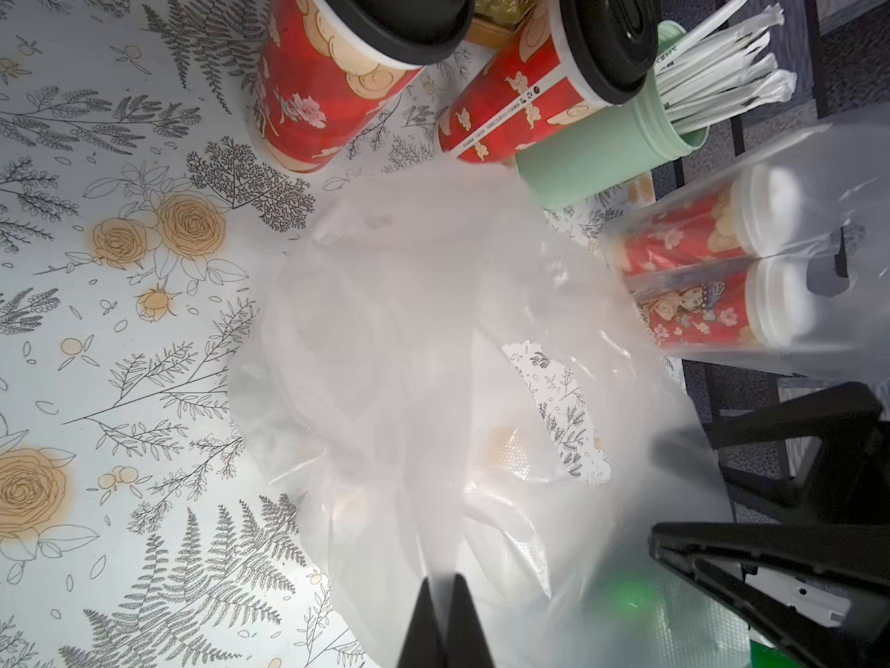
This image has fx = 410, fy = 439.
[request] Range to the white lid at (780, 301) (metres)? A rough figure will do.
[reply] Estimated at 0.41 metres.
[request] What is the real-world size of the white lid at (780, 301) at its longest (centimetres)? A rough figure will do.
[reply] 9 centimetres, roughly.
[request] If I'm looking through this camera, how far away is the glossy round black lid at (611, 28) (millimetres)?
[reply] Roughly 247 millimetres from the viewpoint.
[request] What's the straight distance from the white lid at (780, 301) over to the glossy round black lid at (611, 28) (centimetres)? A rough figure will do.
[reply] approx 32 centimetres
